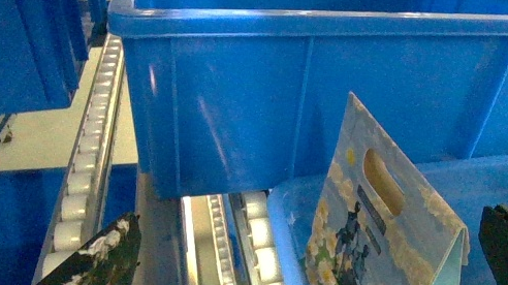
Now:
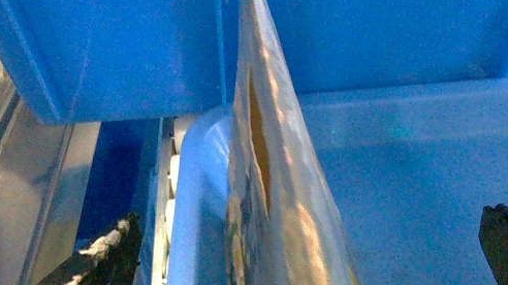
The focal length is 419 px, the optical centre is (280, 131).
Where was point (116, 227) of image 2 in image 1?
on the gripper
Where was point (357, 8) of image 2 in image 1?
[377, 117]
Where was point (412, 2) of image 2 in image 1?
[409, 113]
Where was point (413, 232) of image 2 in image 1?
hidden
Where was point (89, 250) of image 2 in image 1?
on the gripper
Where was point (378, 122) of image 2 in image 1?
hidden
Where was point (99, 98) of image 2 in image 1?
[208, 178]
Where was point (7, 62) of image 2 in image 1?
[161, 154]
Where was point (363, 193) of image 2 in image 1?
hidden
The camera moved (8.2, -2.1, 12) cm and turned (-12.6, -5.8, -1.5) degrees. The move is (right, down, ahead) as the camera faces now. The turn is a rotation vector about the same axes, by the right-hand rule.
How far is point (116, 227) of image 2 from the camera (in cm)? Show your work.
In image 1: it moves with the camera, so can't triangulate
Depth ≈ 8.9 cm
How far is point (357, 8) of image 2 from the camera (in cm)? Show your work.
In image 1: (377, 117)
Lens distortion: small
Corrected for the turn = (377, 117) rotated by (12.6, 5.8, 1.5) degrees = (429, 24)
Parallax in x = 429 - 357 = 72 px
Pixels from centre = 429 - 280 = 149 px
Depth = (focal length × move right - pixels from centre × move ahead) / parallax = (419 × 8.2 - 149 × 12) / 72 = (3435.8 - 1788) / 72 = 1647.8 / 72 = 22.9 cm
